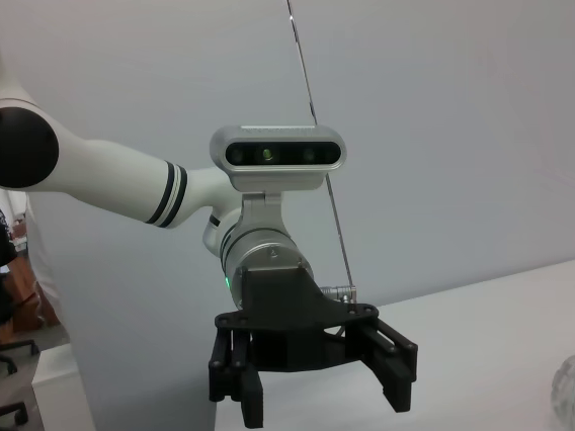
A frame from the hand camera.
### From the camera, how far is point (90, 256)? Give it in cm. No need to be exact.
84 centimeters

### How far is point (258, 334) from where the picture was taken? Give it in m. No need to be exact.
0.35 meters

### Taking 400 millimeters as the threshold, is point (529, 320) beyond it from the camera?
Yes

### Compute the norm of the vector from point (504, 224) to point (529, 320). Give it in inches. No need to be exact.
9 inches

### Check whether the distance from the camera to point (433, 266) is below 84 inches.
Yes

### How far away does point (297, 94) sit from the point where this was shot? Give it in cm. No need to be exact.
83 centimeters

